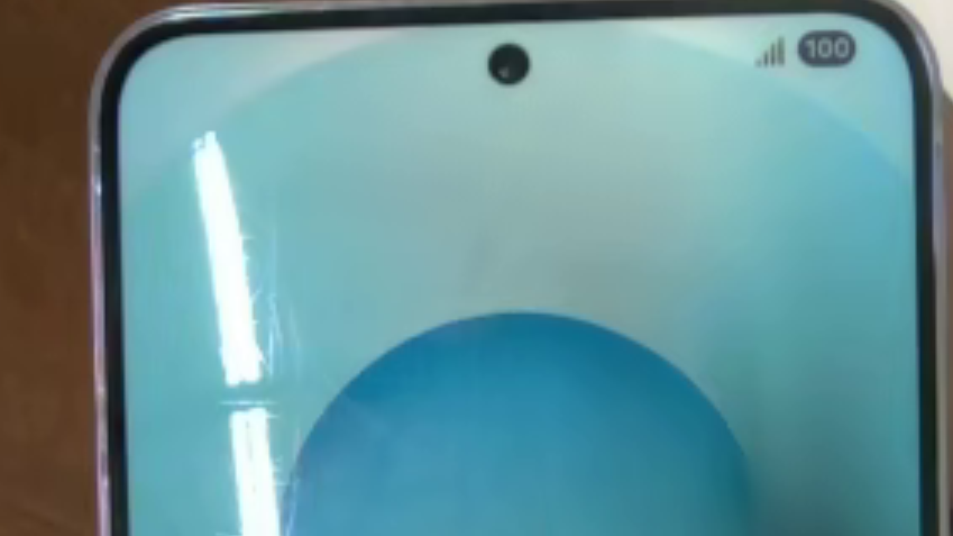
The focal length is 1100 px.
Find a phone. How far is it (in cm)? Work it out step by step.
Location: (520, 241)
Edge pixels: (107, 519), (945, 500)
Size in the image = √((945 − 107)² + (519 − 500)²) = 838 px
Actual size ≈ 7.0 cm
Distance from the camera = focal length × actual size / size in the image = 1100 × 7.0 / 838 = 9.2 cm
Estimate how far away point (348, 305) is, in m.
0.092
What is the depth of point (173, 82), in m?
0.091
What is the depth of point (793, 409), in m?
0.090
